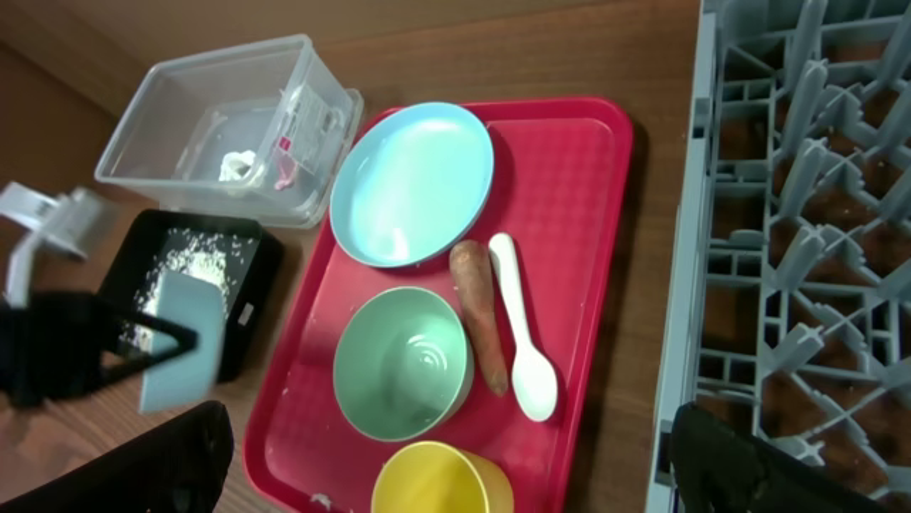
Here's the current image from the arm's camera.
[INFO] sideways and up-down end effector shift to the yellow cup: 1.0 cm to the left, then 20.6 cm down
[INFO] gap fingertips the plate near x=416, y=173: 40.5 cm
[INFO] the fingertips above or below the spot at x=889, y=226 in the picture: below
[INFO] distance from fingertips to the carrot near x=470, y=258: 28.9 cm
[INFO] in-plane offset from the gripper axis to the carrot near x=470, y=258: 1.4 cm to the right, then 8.9 cm down
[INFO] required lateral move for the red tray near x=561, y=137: right
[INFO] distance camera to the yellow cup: 32.4 cm
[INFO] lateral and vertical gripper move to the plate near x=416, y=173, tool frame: 3.8 cm to the left, then 5.0 cm down
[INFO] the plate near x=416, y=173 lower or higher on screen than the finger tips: higher
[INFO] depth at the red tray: 42.3 cm
